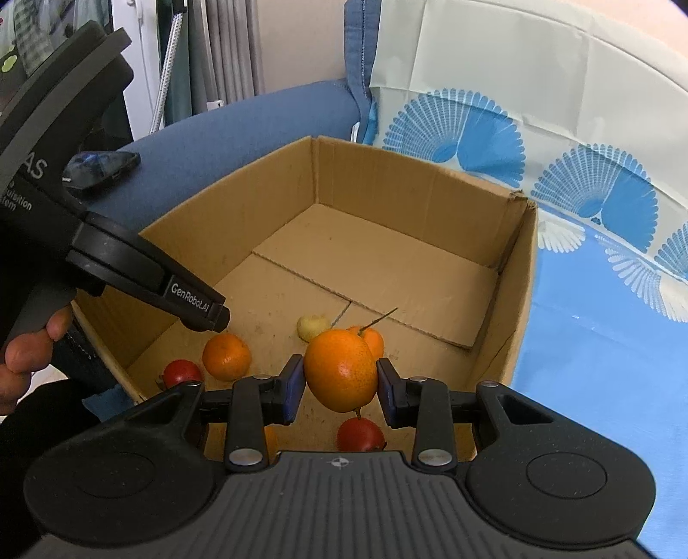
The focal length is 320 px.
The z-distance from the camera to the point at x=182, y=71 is 59.7 cm.
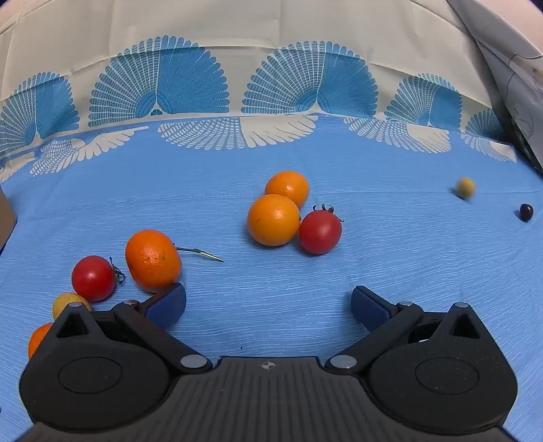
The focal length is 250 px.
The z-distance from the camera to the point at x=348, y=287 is 15.5 cm.
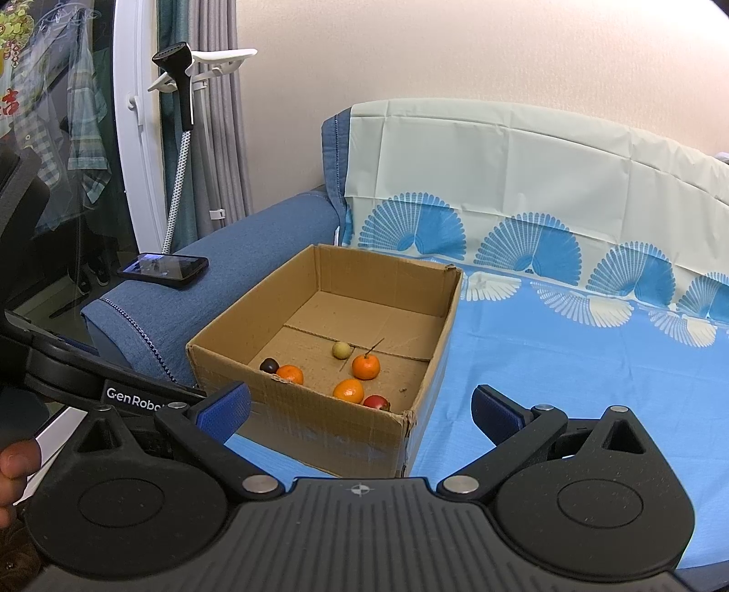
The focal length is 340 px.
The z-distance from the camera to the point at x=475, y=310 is 66.2 cm.
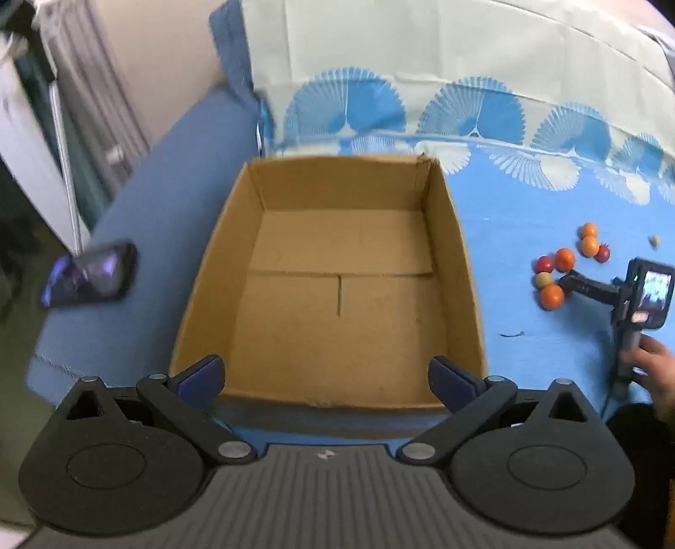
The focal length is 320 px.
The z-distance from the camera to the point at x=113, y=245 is 30.4 cm.
